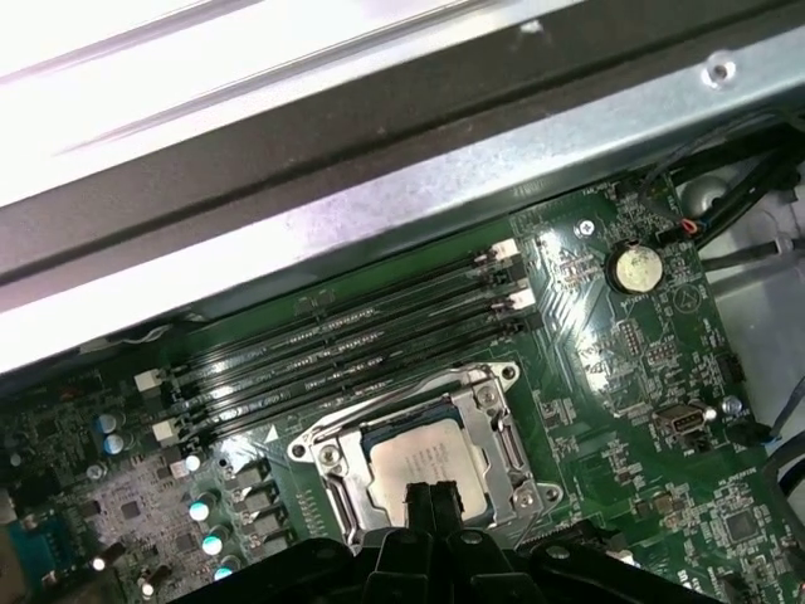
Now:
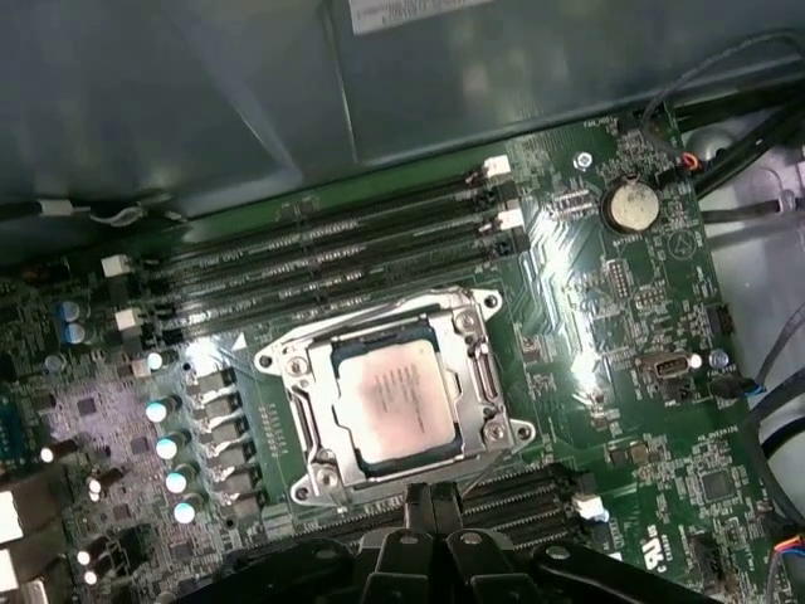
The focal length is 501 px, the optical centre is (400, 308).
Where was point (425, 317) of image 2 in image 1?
[448, 396]
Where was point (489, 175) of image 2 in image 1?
[498, 258]
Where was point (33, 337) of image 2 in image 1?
[73, 449]
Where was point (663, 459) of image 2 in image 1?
[687, 506]
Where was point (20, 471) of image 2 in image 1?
[73, 578]
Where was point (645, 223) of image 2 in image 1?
[651, 284]
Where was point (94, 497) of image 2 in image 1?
[147, 598]
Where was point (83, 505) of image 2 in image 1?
[136, 602]
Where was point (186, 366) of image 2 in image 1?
[222, 462]
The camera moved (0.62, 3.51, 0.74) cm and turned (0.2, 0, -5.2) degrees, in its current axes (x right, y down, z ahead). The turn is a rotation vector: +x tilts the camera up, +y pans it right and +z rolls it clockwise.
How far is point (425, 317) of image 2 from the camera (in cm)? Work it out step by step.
Match in image 1: (448, 396)
Lens distortion: small
Without the rotation = (448, 396) rotated by (-0.2, 0, 5.2) degrees = (440, 402)
Disparity in y = 402 − 317 = 85 px
Pixels from centre = 402 − 308 = 94 px
Depth = (focal length × move down − pixels from centre × move ahead) ÷ disparity = (501 × 3.51 − 94 × 0.74) ÷ 85 = (1758.51 − 69.56) ÷ 85 = 1688.95 ÷ 85 = 19.9 cm
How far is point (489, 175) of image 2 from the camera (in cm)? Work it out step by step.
Match in image 1: (498, 258)
Lens distortion: small
Without the rotation = (498, 258) rotated by (-0.2, 0, 5.2) degrees = (502, 269)
Disparity in y = 269 − 175 = 94 px
Pixels from centre = 269 − 308 = -39 px
Depth = (focal length × move down − pixels from centre × move ahead) ÷ disparity = (501 × 3.51 − (-39) × 0.74) ÷ 94 = (1758.51 − (-28.86)) ÷ 94 = 1787.37 ÷ 94 = 19.0 cm
